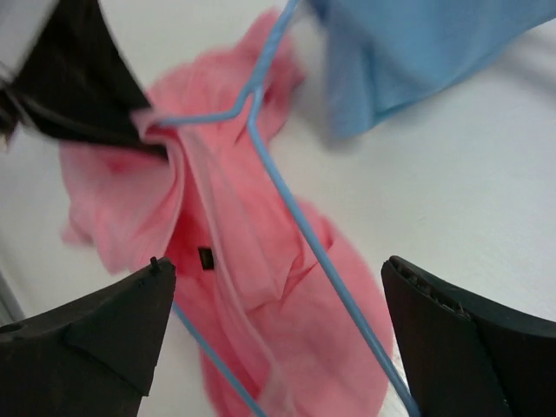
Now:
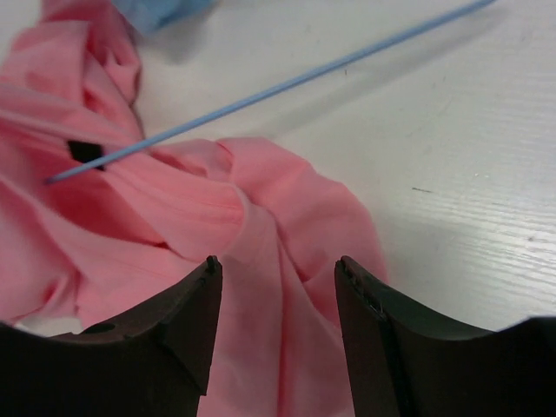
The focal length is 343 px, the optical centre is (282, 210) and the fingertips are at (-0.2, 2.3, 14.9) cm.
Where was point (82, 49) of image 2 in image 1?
[263, 94]
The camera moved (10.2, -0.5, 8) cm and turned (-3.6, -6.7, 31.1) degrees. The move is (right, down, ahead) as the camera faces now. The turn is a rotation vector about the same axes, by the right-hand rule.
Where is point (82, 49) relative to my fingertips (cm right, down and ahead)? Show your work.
Same point in image 1: (263, 94)
Lens distortion: small
Corrected for the turn = (263, 94) rotated by (3.6, 6.7, -31.1) degrees = (238, 88)
Disparity in x = 238 - 82 = 156 px
Pixels from centre = 238 - 282 = -44 px
Depth = (focal length * move right - pixels from centre * move ahead) / disparity = (343 * 10.2 - (-44) * 8) / 156 = (3498.6 - (-352)) / 156 = 3850.6 / 156 = 24.7 cm
Right of the camera ≈ -14.6 cm
Down from the camera ≈ -11.8 cm
Offset = (right, down, depth) - fingertips = (-14.6, -11.8, 24.7) - (-0.2, 2.3, 14.9) = (-14.4, -14.1, 9.8) cm
Between the fingers? no
